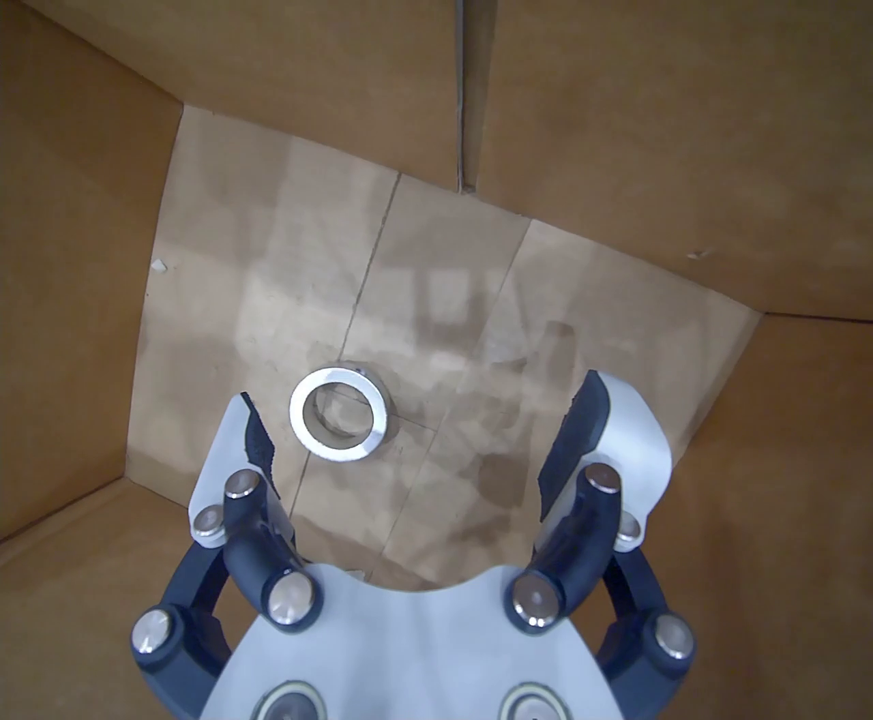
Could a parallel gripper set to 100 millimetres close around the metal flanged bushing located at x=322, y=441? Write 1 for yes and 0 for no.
1

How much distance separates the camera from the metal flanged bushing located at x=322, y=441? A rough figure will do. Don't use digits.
one hundred sixty-nine millimetres

